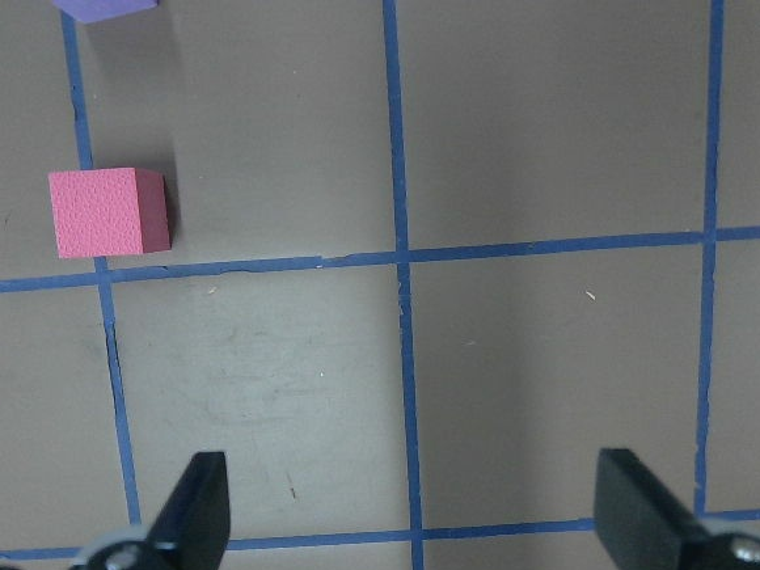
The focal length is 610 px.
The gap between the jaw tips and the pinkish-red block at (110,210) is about 13.3in.
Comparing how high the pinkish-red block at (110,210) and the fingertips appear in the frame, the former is higher.
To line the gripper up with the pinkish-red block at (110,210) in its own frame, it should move 7.6in to the left and 2.1in up.
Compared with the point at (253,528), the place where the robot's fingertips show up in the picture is higher.
